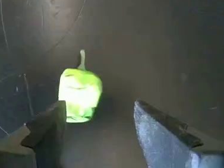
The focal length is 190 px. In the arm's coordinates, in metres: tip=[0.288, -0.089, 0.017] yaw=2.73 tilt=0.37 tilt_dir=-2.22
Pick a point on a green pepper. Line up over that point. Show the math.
Green pepper: at (80, 93)
Where the gripper would land: (97, 105)
Gap right in the picture ≈ -0.013 m
Gap up in the picture ≈ 0.010 m
Picture right, in the arm's axes = (cos(yaw), sin(yaw)) = (cos(2.73), sin(2.73)) = (-0.916, 0.400)
Picture up, in the arm's axes = (-sin(yaw), cos(yaw)) = (-0.400, -0.916)
Move = gap right * picture right + gap up * picture up = -0.013 * (-0.916, 0.400) + 0.010 * (-0.400, -0.916) = (0.008, -0.014) m
New position = tip + move = (0.288, -0.089) + (0.008, -0.014) = (0.296, -0.103) m
Distance to move = sqrt(0.008^2 + (-0.014)^2) = 0.016 m
Lined up already (within 0.02 m)? 0.016 < 0.02, so yes
